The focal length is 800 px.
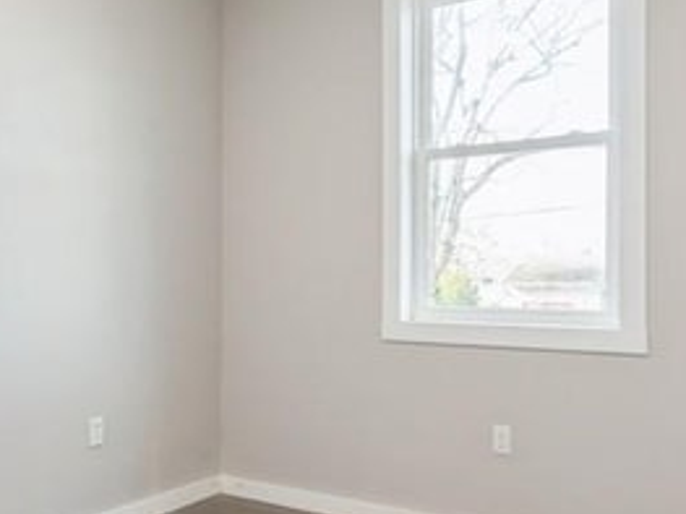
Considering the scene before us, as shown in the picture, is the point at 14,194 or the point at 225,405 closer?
the point at 14,194

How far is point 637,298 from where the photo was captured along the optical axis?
304 centimetres

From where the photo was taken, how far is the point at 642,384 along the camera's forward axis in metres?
3.04

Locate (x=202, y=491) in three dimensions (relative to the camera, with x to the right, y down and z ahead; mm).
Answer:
(-710, 1173, 3898)

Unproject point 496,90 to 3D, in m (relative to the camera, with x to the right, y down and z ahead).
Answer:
(0.63, -0.70, 3.50)

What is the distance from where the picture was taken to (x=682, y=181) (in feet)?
9.83

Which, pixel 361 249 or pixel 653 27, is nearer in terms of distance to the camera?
pixel 653 27

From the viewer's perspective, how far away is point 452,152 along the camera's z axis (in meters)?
3.57

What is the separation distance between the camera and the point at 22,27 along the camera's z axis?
3037mm

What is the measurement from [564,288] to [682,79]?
0.86m

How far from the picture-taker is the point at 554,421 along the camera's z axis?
319cm

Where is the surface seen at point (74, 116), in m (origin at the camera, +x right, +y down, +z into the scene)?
(-1.12, -0.58, 3.27)

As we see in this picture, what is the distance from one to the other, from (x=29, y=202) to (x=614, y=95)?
89.6 inches

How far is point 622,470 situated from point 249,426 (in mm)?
1758

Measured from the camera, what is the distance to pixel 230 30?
4084mm

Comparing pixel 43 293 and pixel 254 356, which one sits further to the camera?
pixel 254 356

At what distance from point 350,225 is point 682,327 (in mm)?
1441

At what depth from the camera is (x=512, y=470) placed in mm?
3273

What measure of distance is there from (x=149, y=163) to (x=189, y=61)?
598 mm

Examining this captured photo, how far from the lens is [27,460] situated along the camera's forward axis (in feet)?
9.82

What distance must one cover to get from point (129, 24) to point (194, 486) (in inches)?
86.6
